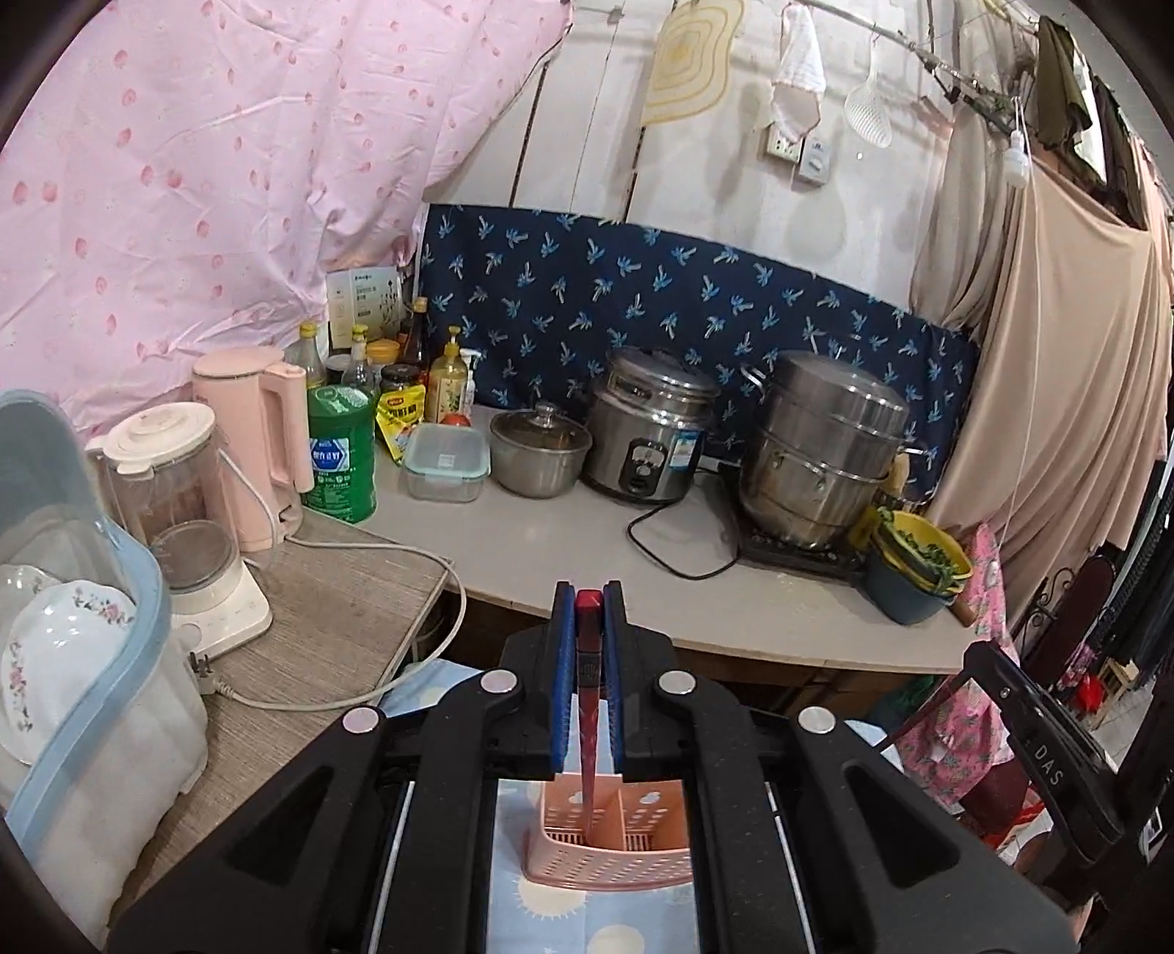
Operator: How far is it from the rice cooker located at <649, 434> over to the pink kettle located at <256, 441> in centimetres?
Robot: 61.7
Operator: Before I do anything, I need to know how wide the small lidded pot located at <538, 448> is. Use centimetres.
Robot: 17.2
Operator: Measure how far the grey counter located at <557, 558> and the hob located at <797, 557> are from each other. Use centimetres.
Robot: 43.5
Operator: please estimate depth for the hob located at <797, 557>
Use centimetres.
Robot: 75.2
